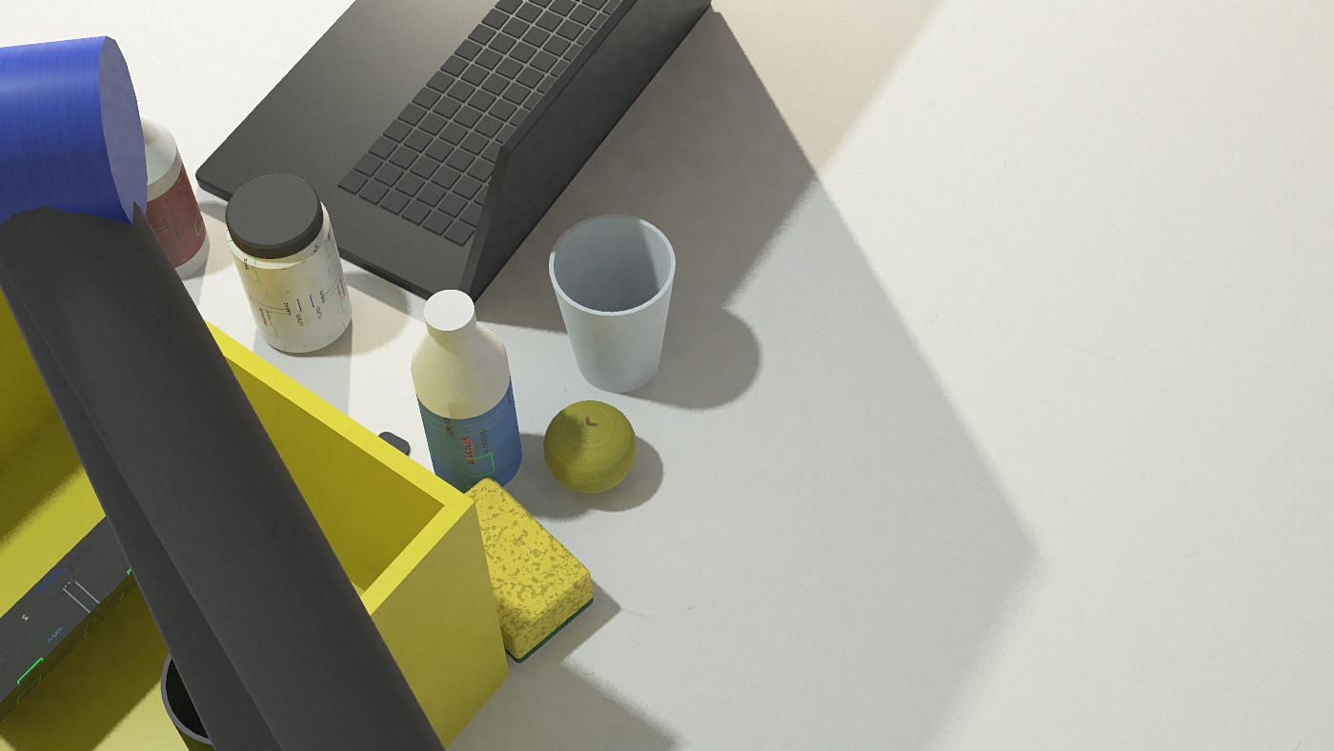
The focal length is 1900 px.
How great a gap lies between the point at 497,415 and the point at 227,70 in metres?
0.462

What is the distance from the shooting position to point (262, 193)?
1253 millimetres

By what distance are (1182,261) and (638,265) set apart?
39.7cm

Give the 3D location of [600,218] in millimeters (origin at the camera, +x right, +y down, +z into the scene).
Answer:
(-44, -104, 1256)

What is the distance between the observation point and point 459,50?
147.1 cm

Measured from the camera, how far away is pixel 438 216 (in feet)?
4.533

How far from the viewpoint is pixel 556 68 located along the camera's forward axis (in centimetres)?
146.0

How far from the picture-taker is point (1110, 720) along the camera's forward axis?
3.844 feet

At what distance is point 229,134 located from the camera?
1.445 m

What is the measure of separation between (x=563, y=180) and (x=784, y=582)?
352mm

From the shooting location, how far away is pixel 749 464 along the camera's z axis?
1.277m

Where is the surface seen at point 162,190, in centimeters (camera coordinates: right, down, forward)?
(-34.4, -12.6, 129.4)

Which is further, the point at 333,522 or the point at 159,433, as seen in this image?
the point at 333,522

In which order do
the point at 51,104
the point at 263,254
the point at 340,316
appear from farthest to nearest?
1. the point at 340,316
2. the point at 263,254
3. the point at 51,104

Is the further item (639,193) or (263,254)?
(639,193)

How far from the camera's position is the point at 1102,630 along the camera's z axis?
1206 millimetres

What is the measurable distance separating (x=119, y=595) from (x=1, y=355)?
0.571 feet
